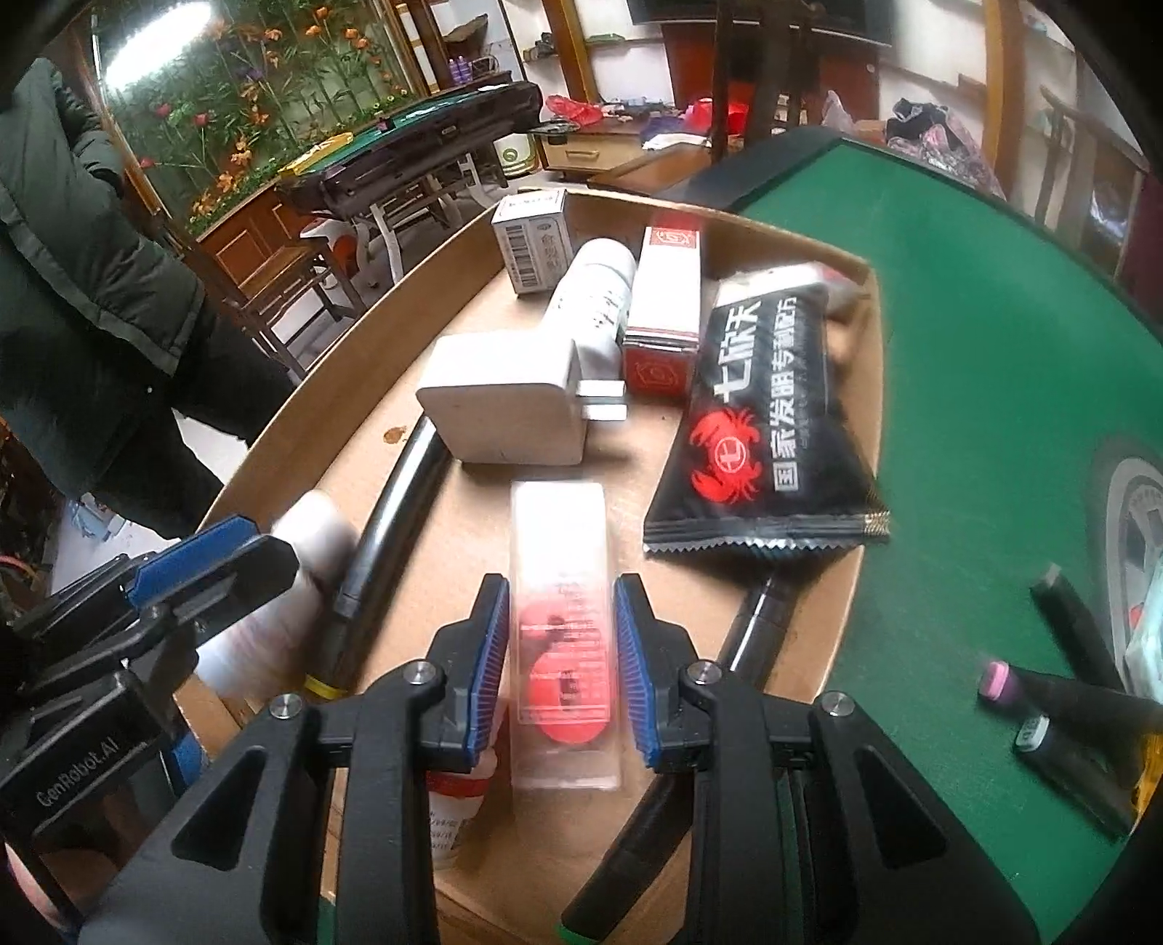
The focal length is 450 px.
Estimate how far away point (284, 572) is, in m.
0.11
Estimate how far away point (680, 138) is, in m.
1.31
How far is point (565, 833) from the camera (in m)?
0.10
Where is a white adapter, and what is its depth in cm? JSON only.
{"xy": [502, 395], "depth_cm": 12.8}
